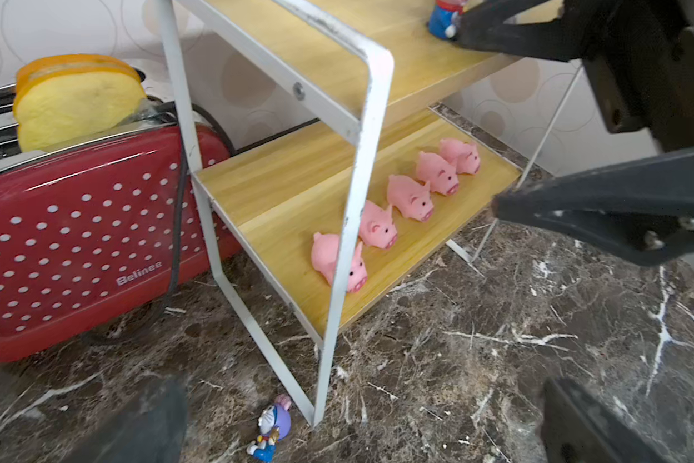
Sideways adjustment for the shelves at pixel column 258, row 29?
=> left by 0.051 m
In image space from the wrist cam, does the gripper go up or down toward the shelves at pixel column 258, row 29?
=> up
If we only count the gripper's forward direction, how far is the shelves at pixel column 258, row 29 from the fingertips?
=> 0.136 m
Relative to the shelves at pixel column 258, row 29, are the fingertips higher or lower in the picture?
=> lower
